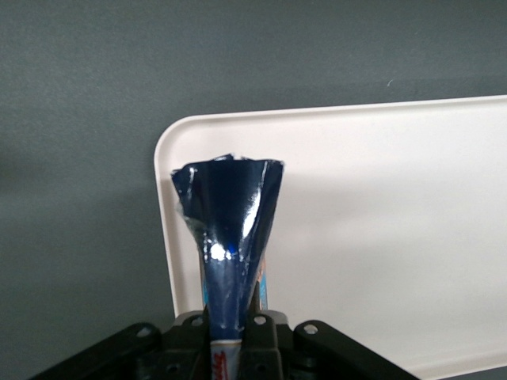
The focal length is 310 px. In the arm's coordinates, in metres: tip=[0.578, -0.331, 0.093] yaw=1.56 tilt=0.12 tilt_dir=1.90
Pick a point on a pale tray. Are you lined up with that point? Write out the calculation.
Pale tray: at (380, 238)
Spot straight below the gripper: (227, 245)
Gap right in the picture ≈ 0.130 m
Gap up in the picture ≈ 0.001 m
Picture right, in the arm's axes = (cos(yaw), sin(yaw)) = (cos(1.56), sin(1.56)) = (0.011, 1.000)
Picture up, in the arm's axes = (-sin(yaw), cos(yaw)) = (-1.000, 0.011)
Move = gap right * picture right + gap up * picture up = 0.130 * (0.011, 1.000) + 0.001 * (-1.000, 0.011) = (0.000, 0.130) m
New position = tip + move = (0.578, -0.331) + (0.000, 0.130) = (0.578, -0.201) m
Distance to move = sqrt(0.000^2 + 0.130^2) = 0.130 m
Lined up (within 0.02 m)? 0.130 >= 0.02, so no
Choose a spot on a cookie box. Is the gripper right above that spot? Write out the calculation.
Cookie box: at (230, 238)
Spot straight below the gripper: (227, 245)
Gap right in the picture ≈ -0.002 m
Gap up in the picture ≈ 0.042 m
Picture right, in the arm's axes = (cos(yaw), sin(yaw)) = (cos(1.56), sin(1.56)) = (0.011, 1.000)
Picture up, in the arm's axes = (-sin(yaw), cos(yaw)) = (-1.000, 0.011)
Move = gap right * picture right + gap up * picture up = -0.002 * (0.011, 1.000) + 0.042 * (-1.000, 0.011) = (-0.042, -0.002) m
New position = tip + move = (0.578, -0.331) + (-0.042, -0.002) = (0.536, -0.333) m
Distance to move = sqrt((-0.042)^2 + (-0.002)^2) = 0.042 m
Lined up (within 0.02 m)? 0.042 >= 0.02, so no
